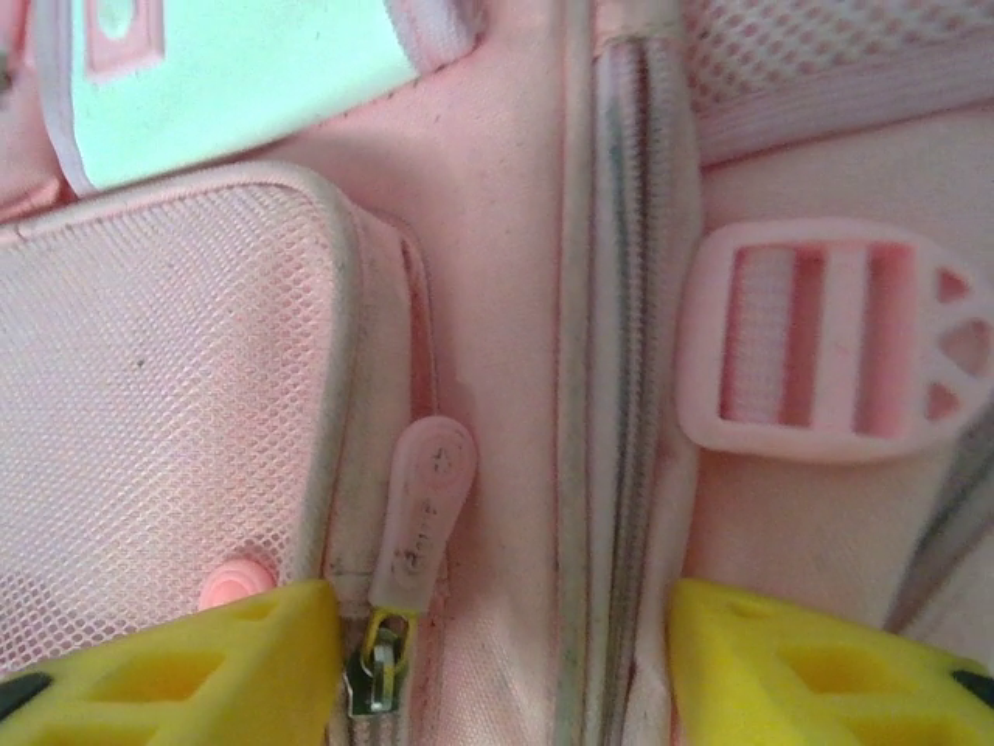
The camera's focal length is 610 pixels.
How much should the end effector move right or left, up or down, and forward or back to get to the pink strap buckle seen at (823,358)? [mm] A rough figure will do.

right by 45, up by 38 and forward by 8

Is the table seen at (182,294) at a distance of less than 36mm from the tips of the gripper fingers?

No table in view.

